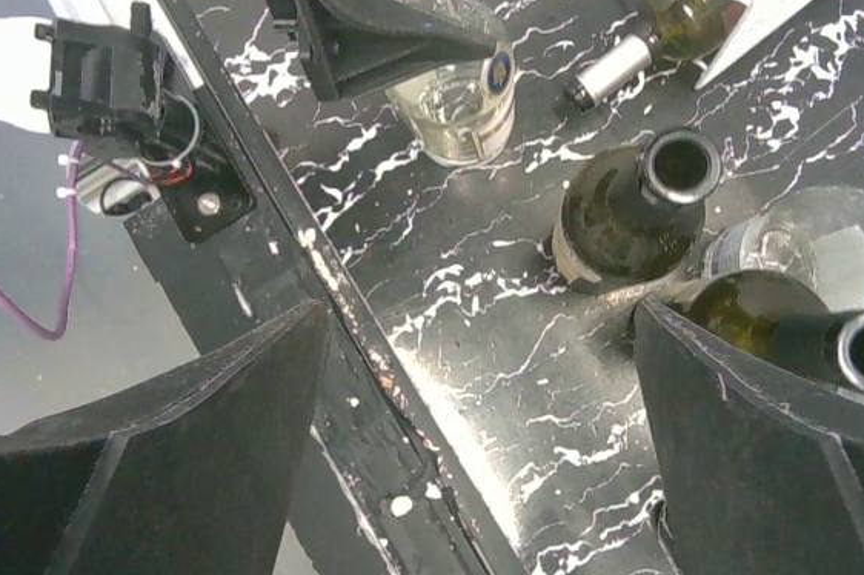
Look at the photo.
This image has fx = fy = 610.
* **the wine bottle at (861, 249) separation from fingertips:** 256 millimeters
* **the label at (578, 268) range from camera:** 347 millimeters
* **gripper advance to level with the dark bottle at (763, 311):** 73 millimeters
* **the label at (578, 268) side relative to gripper (left/right):** right
